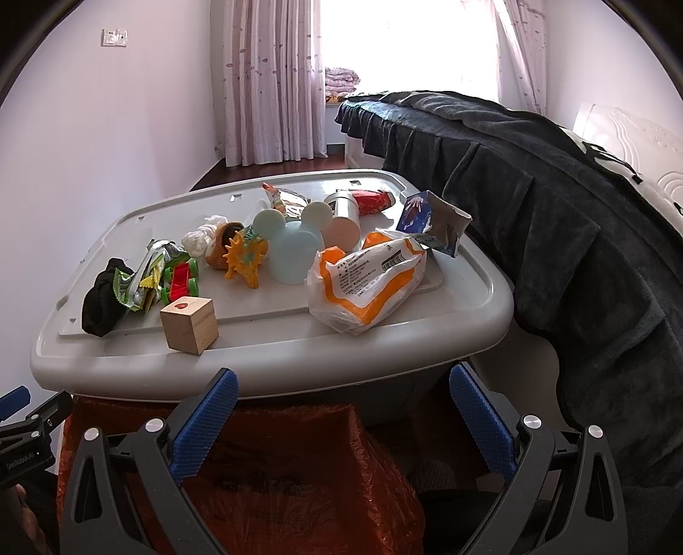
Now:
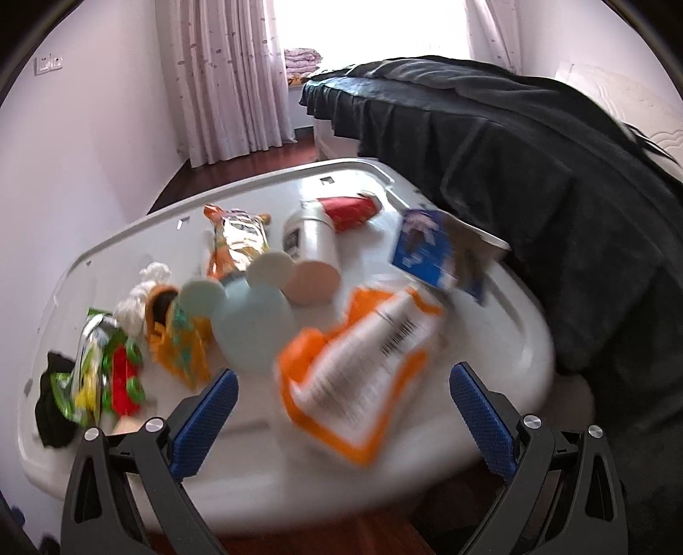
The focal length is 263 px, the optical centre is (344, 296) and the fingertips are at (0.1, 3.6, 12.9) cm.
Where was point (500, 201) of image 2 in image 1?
[484, 207]
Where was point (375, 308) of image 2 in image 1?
[381, 243]
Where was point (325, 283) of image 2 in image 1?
[349, 236]
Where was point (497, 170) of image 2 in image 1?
[483, 182]
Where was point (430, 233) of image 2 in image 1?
[420, 205]
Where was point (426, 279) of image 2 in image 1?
[415, 232]
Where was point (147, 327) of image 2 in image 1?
[212, 248]
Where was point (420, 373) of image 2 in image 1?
[407, 288]
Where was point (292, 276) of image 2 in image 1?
[329, 223]
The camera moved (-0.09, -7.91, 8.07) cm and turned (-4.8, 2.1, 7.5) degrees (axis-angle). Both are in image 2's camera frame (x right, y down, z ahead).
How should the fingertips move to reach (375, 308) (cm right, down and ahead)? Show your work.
In image 1: (381, 243)
Lens distortion: small
Corrected for the turn = (381, 243) rotated by (4.8, -2.1, -7.5) degrees = (363, 216)
Shift in y = 216 - 308 = -92 px
Pixels from centre = 216 - 296 = -80 px
Depth = (focal length * move down - pixels from centre * move ahead) / shift = (263 * (-7.91) - (-80) * 8.07) / (-92) = (-2080.33 - (-645.6)) / (-92) = -1434.73 / (-92) = 15.6 cm
Right of the camera = (x - centre x) * depth / focal length = (375 - 344) * 15.6 / 263 = 1.8 cm
Down from the camera = (y - centre y) * depth / focal length = (308 - 296) * 15.6 / 263 = 0.7 cm
From the fingertips = (right, down, depth) - fingertips = (1.8, 0.7, 15.6) - (0.1, 3.6, 12.9) = (1.7, -2.9, 2.7) cm
Would closing now pinch that exact spot? no
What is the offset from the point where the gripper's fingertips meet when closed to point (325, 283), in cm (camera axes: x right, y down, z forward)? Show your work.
In image 1: (349, 236)
Lens distortion: small
Corrected for the turn = (349, 236) rotated by (4.8, -2.1, -7.5) degrees = (330, 213)
Shift in y = 213 - 283 = -70 px
Pixels from centre = 213 - 296 = -83 px
Depth = (focal length * move down - pixels from centre * move ahead) / shift = (263 * (-7.91) - (-83) * 8.07) / (-70) = (-2080.33 - (-669.81)) / (-70) = -1410.52 / (-70) = 20.2 cm
Right of the camera = (x - centre x) * depth / focal length = (325 - 344) * 20.2 / 263 = -1.5 cm
Down from the camera = (y - centre y) * depth / focal length = (283 - 296) * 20.2 / 263 = -1.0 cm
From the fingertips = (right, down, depth) - fingertips = (-1.5, -1.0, 20.2) - (0.1, 3.6, 12.9) = (-1.6, -4.6, 7.3) cm
Would closing now pinch that exact spot? no
